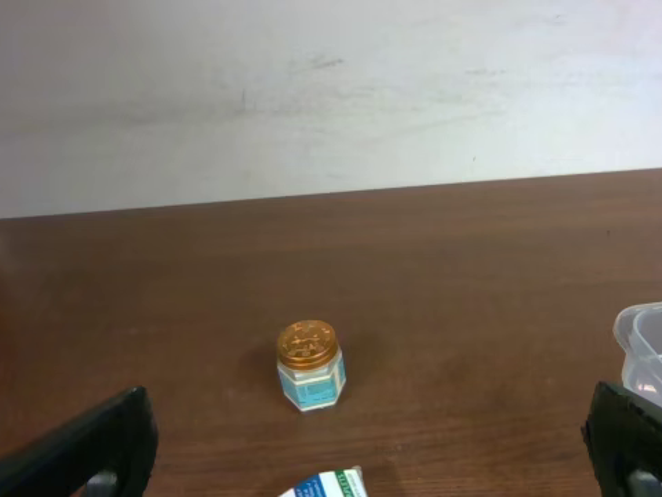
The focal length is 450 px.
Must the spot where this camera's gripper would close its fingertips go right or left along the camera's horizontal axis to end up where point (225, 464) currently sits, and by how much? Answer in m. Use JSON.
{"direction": "left", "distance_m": 0.073}

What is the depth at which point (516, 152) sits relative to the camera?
583 millimetres

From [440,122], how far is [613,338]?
349 millimetres

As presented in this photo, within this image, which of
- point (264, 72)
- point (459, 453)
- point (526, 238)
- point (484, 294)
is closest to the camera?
point (459, 453)

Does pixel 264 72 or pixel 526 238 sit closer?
pixel 526 238

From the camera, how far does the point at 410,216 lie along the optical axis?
0.544 meters

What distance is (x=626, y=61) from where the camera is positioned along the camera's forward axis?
0.516 metres

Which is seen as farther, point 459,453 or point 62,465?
point 459,453

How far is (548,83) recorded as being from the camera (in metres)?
0.537

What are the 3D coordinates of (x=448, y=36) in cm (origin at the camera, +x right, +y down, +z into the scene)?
(14.1, -25.3, 52.2)

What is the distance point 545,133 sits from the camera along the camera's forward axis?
0.566m

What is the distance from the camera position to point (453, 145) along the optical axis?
58.4 cm

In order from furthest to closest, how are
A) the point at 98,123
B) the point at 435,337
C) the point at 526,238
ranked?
the point at 98,123 → the point at 526,238 → the point at 435,337

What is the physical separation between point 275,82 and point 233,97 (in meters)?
0.057

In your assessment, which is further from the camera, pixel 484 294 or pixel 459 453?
pixel 484 294

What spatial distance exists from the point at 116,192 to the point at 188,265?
225mm

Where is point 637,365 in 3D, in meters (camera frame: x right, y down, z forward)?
(0.139, 0.053, 0.189)

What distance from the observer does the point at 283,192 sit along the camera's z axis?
0.635 m

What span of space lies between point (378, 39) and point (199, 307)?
365 millimetres

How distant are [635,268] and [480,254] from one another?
0.473 ft

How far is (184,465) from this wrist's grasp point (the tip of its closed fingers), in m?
0.236

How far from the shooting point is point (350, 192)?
62.4 cm

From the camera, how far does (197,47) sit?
21.62 inches

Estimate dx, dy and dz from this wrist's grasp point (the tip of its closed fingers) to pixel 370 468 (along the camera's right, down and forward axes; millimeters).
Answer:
(15, 97, 169)

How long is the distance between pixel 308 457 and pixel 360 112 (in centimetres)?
42.7

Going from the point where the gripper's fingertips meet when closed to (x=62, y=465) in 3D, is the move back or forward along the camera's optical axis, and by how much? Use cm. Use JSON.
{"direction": "back", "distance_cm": 2.3}

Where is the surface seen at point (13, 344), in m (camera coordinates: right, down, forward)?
(-0.279, 0.085, 0.421)
